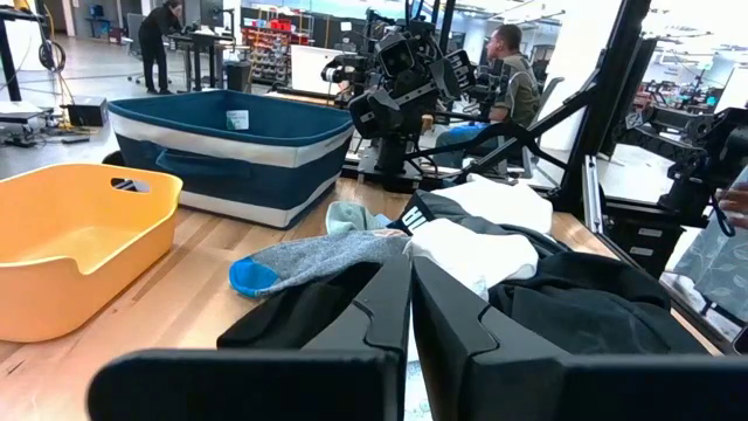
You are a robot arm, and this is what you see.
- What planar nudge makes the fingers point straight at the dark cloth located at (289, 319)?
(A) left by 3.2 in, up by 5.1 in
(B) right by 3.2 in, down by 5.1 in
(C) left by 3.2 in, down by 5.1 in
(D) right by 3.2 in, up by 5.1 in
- C
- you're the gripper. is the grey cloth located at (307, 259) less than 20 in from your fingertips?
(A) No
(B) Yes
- B
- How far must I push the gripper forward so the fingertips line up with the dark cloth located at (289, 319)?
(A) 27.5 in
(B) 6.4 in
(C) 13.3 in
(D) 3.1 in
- B
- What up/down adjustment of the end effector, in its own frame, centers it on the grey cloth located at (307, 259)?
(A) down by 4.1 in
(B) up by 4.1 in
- A
